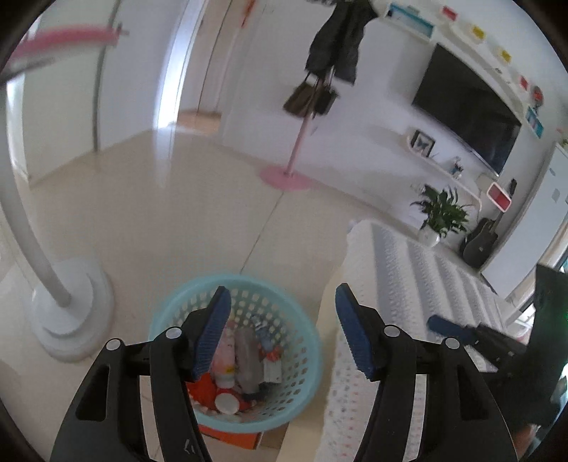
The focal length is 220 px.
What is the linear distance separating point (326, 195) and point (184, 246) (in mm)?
1095

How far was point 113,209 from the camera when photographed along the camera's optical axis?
2.664ft

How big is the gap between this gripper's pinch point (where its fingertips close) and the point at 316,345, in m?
0.249

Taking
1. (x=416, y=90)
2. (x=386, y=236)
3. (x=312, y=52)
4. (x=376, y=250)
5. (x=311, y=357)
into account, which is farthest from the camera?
(x=416, y=90)

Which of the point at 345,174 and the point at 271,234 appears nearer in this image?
the point at 271,234

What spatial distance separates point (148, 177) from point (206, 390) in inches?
47.57

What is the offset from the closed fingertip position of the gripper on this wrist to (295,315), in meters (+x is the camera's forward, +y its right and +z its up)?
(0.236, 0.021, -0.105)

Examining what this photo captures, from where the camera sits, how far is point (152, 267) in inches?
27.25

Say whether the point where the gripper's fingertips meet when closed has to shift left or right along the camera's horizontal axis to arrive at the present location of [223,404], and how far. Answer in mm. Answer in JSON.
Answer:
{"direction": "left", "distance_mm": 112}

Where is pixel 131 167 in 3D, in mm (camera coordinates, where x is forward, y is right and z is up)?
(1119, -989, 437)

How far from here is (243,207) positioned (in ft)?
3.772

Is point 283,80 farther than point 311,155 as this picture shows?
No

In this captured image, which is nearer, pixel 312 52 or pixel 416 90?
pixel 312 52

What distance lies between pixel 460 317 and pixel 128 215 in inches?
50.55

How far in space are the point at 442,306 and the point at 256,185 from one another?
4.013 ft

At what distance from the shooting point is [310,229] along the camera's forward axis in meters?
1.176

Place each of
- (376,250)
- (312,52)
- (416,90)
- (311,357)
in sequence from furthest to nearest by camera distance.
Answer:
(416,90), (312,52), (376,250), (311,357)

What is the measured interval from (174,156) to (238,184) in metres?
0.584

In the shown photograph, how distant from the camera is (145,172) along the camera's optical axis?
3.686 ft

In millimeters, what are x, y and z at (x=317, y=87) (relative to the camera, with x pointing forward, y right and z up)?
(1102, 200, 894)

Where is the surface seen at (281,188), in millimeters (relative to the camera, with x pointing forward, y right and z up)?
(1431, -20, 305)

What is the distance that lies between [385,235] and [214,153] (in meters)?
1.487

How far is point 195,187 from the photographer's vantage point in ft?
3.789

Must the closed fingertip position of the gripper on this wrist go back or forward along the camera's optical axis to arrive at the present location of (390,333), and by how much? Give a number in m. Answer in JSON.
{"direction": "back", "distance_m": 0.056}

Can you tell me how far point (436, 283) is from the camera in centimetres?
46.2

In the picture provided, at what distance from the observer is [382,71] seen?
112.0 cm

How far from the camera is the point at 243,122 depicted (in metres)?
1.586
